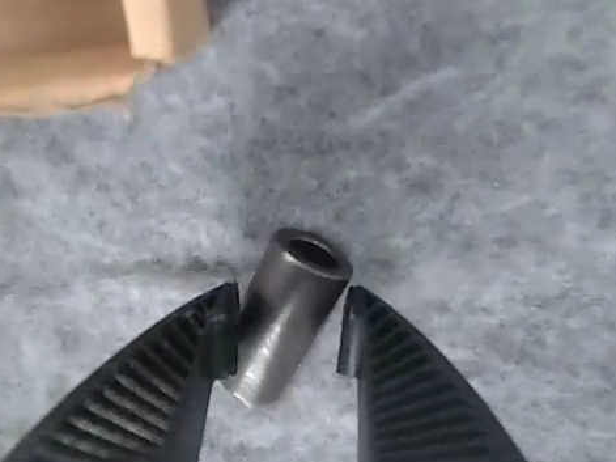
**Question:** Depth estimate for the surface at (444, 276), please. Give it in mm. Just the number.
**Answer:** 144

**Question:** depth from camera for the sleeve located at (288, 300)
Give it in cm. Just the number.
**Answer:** 12.0

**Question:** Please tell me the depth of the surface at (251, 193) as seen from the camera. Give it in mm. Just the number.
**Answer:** 139

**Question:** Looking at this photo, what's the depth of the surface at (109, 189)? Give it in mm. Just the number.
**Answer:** 141

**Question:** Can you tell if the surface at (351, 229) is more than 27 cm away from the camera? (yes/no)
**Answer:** no

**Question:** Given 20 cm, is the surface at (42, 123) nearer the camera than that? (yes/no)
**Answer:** yes

